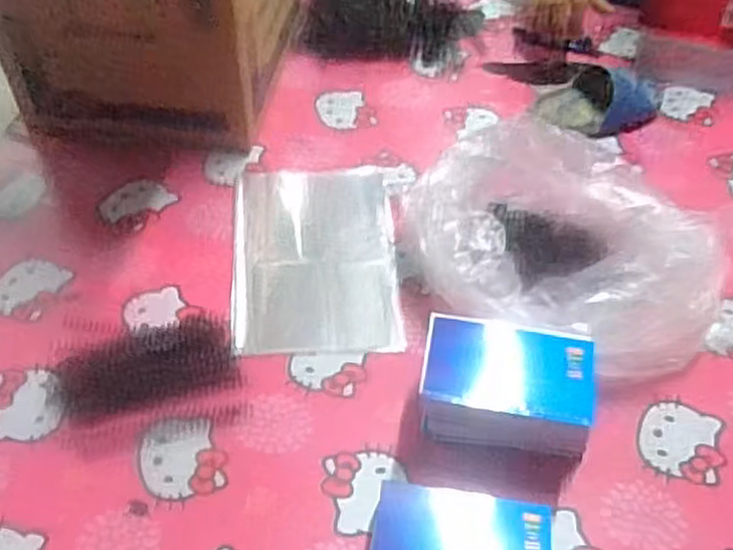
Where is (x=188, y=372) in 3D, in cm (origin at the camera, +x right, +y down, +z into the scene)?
(-16.9, 9.3, 69.3)

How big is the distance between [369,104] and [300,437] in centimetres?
51.2

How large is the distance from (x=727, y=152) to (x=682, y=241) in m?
0.337

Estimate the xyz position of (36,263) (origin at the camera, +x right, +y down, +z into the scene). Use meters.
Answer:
(-0.352, -0.010, 0.787)

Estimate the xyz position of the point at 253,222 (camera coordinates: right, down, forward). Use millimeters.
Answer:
(-127, -56, 841)

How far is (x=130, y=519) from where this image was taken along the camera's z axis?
587 mm

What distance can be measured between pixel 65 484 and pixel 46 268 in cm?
26.8

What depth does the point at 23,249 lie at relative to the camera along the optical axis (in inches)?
32.25

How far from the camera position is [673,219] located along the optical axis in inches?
28.43

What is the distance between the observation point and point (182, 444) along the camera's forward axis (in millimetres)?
639

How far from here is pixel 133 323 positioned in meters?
0.732

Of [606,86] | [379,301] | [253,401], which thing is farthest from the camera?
[606,86]

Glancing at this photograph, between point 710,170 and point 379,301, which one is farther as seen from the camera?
point 710,170

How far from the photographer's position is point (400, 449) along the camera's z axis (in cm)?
64.0

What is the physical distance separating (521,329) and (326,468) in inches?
8.02

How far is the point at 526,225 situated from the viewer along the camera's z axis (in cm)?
83.7

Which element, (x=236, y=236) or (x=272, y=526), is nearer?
(x=272, y=526)

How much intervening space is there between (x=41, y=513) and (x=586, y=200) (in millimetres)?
584

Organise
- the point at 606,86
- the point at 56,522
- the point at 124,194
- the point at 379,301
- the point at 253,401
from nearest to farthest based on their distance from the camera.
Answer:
the point at 56,522, the point at 253,401, the point at 379,301, the point at 124,194, the point at 606,86

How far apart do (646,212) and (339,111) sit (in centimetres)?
42.0

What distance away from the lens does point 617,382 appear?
67.4cm

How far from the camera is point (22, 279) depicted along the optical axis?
77.3 centimetres

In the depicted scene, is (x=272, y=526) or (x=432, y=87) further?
(x=432, y=87)
